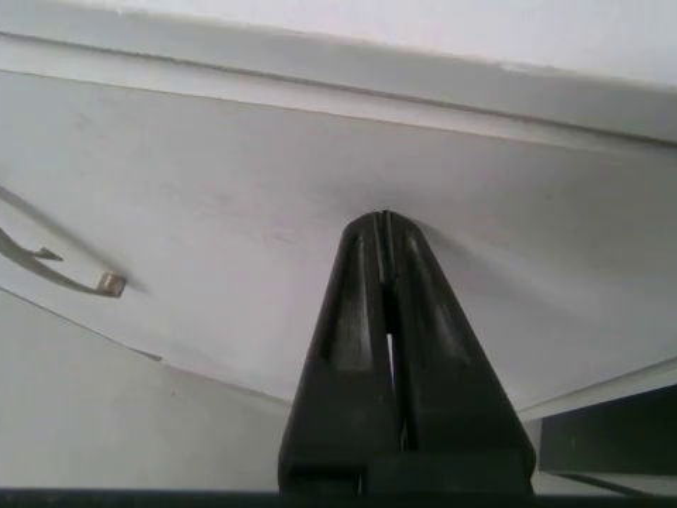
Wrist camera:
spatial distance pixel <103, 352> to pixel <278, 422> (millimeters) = 407
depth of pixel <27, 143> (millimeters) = 169
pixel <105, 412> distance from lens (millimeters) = 947
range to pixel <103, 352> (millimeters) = 991
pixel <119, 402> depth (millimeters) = 953
